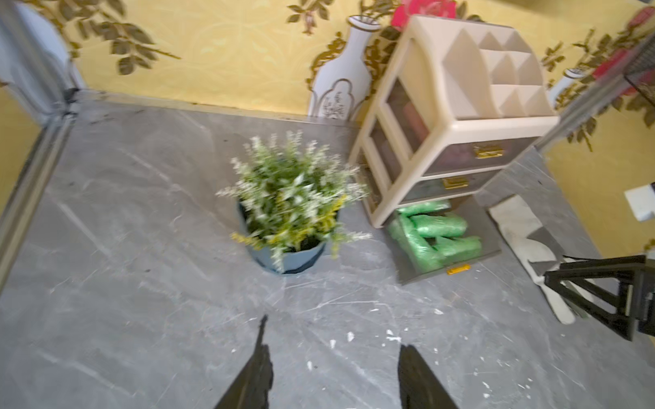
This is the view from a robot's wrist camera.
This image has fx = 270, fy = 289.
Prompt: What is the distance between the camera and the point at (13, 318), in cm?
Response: Approximately 33.2 cm.

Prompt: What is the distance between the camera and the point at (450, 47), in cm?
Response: Approximately 38.0 cm.

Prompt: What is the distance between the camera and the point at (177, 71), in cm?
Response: Approximately 51.9 cm.

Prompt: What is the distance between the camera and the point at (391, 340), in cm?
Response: Approximately 42.5 cm.

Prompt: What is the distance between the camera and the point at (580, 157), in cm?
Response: Approximately 74.8 cm.

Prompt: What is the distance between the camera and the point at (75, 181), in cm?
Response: Approximately 42.5 cm.

